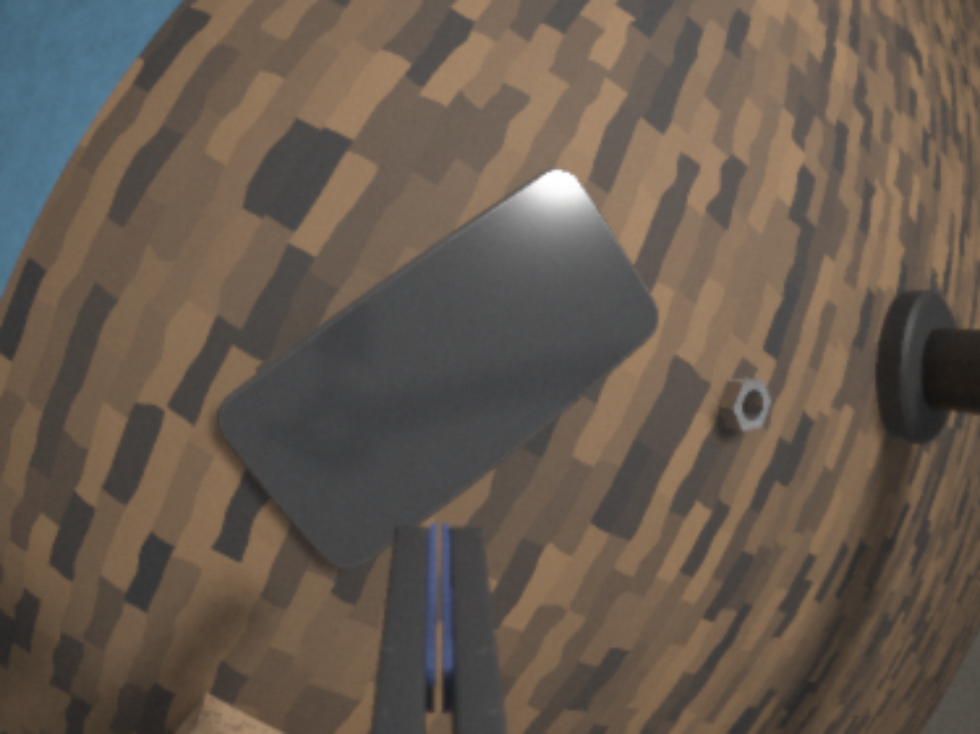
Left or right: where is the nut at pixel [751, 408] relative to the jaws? right
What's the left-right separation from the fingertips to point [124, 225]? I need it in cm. left: 10 centimeters
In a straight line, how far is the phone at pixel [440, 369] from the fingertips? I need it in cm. ~8 centimeters
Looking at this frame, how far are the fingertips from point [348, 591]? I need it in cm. ~10 centimeters
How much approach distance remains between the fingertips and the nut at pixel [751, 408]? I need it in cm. ~10 centimeters
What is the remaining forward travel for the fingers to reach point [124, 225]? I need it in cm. ~8 centimeters
